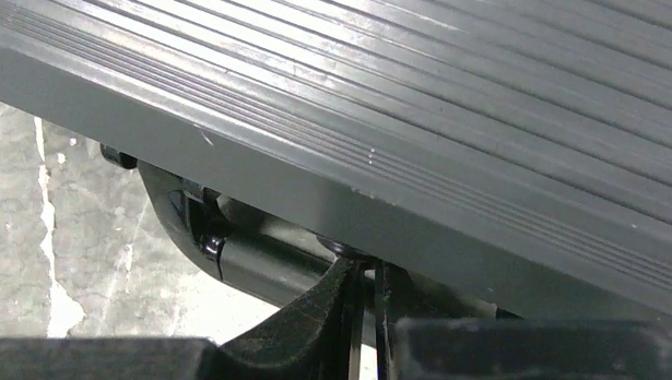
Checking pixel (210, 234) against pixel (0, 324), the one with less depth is pixel (210, 234).
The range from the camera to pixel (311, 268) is 15.5 centimeters.
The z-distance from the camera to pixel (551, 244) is 6.8 centimeters.
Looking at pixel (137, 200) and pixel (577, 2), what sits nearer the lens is pixel (577, 2).
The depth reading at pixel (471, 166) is 7.0 centimeters.
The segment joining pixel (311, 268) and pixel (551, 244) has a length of 9.8 centimeters.
